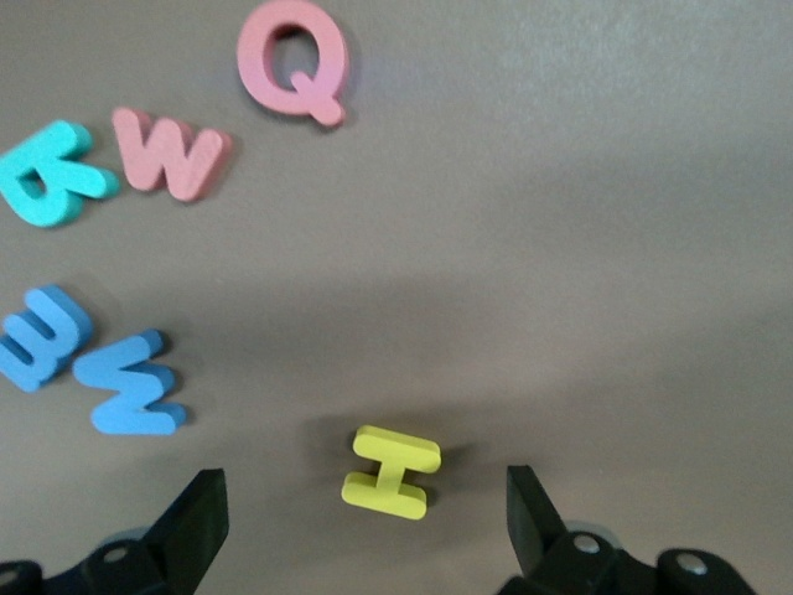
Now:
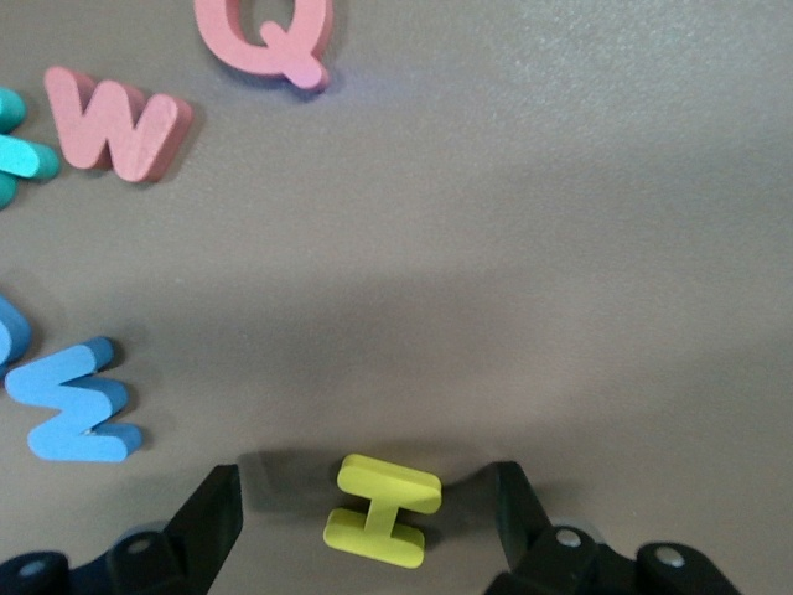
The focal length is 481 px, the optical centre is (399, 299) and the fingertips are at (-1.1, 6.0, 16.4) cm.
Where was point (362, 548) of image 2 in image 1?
[374, 503]
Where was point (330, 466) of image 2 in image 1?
[347, 434]
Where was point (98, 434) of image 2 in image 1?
[151, 411]
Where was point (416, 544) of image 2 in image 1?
[420, 500]
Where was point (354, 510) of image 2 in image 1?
[367, 472]
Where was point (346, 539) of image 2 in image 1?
[360, 496]
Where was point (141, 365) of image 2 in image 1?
[186, 352]
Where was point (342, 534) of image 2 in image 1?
[357, 492]
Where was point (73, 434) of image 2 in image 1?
[130, 411]
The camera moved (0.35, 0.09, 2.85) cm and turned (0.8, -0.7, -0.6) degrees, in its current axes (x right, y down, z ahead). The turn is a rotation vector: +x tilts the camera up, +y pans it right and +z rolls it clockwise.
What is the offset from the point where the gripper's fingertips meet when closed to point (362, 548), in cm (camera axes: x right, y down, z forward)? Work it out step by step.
Same point in image 1: (374, 503)
Lens distortion: small
Corrected for the turn = (374, 503) rotated by (-0.8, 0.7, 0.6) degrees = (378, 511)
Parallax in y = 511 - 548 = -37 px
Pixels from centre = 511 - 299 = 212 px
Depth = (focal length * move down - pixels from centre * move ahead) / parallax = (481 * 0.09 - 212 * 2.85) / (-37) = (43.29 - 604.2) / (-37) = -560.91 / (-37) = 15.2 cm
Right of the camera = (x - centre x) * depth / focal length = (362 - 399) * 15.2 / 481 = -1.2 cm
Down from the camera = (y - centre y) * depth / focal length = (548 - 299) * 15.2 / 481 = 7.9 cm
From the fingertips = (right, down, depth) - fingertips = (-1.2, 7.9, 15.2) - (-1.1, 6.0, 16.4) = (-0.1, 1.9, -1.2) cm
Would the fingertips close on that exact spot? no
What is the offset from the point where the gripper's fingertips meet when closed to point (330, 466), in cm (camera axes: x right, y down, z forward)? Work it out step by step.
Same point in image 1: (347, 434)
Lens distortion: small
Corrected for the turn = (347, 434) rotated by (-0.8, 0.7, 0.6) degrees = (351, 441)
Parallax in y = 441 - 466 = -25 px
Pixels from centre = 441 - 299 = 142 px
Depth = (focal length * move down - pixels from centre * move ahead) / parallax = (481 * 0.09 - 142 * 2.85) / (-25) = (43.29 - 404.7) / (-25) = -361.41 / (-25) = 14.5 cm
Right of the camera = (x - centre x) * depth / focal length = (330 - 399) * 14.5 / 481 = -2.1 cm
Down from the camera = (y - centre y) * depth / focal length = (466 - 299) * 14.5 / 481 = 5.0 cm
From the fingertips = (right, down, depth) - fingertips = (-2.1, 5.0, 14.5) - (-1.1, 6.0, 16.4) = (-1.0, -1.0, -1.9) cm
Would the fingertips close on that exact spot? maybe
